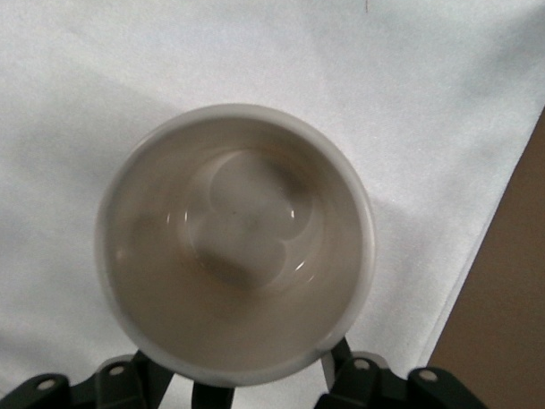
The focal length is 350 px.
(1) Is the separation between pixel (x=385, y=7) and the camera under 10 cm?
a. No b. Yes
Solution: a
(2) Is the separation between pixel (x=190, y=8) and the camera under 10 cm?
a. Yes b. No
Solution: b
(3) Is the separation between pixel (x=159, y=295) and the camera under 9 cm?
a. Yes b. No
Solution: b
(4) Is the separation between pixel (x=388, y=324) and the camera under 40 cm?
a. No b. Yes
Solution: b
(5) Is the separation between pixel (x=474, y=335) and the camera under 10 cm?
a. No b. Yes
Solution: a
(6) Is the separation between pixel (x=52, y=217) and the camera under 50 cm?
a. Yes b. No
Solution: a
